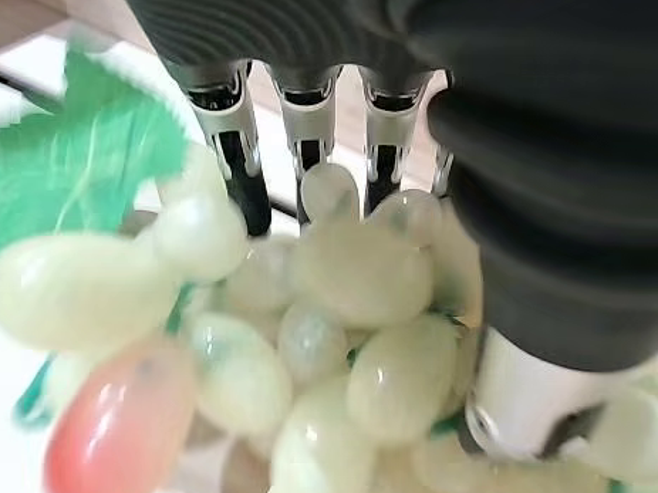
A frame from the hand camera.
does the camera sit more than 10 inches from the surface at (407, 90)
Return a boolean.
false
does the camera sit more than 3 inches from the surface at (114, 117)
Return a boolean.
true
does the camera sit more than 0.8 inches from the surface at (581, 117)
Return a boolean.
true
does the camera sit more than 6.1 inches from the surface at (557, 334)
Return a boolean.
false
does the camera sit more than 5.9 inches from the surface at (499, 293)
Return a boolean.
false
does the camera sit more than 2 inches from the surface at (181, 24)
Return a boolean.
true
